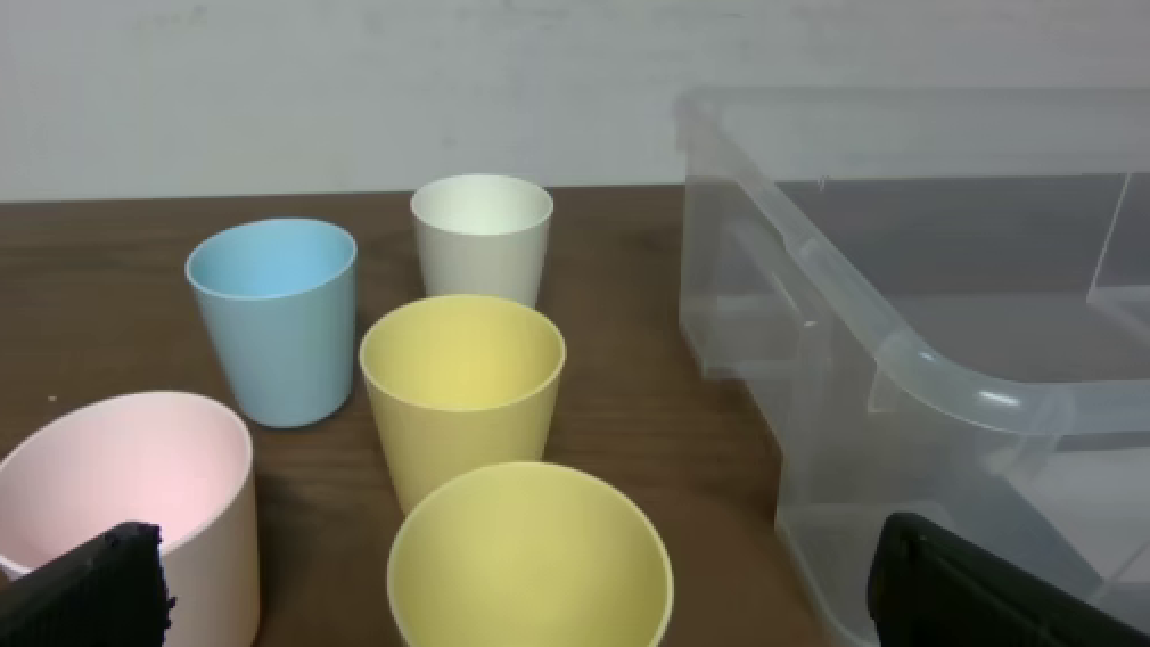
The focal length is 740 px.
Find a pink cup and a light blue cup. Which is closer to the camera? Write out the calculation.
Pink cup: pixel (142, 461), depth: about 25.9 cm
Light blue cup: pixel (267, 272), depth: about 36.3 cm
Compare the depths: 25.9 < 36.3
Answer: pink cup
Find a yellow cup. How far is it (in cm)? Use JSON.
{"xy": [461, 354], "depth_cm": 31.8}
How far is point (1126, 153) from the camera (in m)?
0.419
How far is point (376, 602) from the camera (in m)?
0.279
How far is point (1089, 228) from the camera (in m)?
0.446
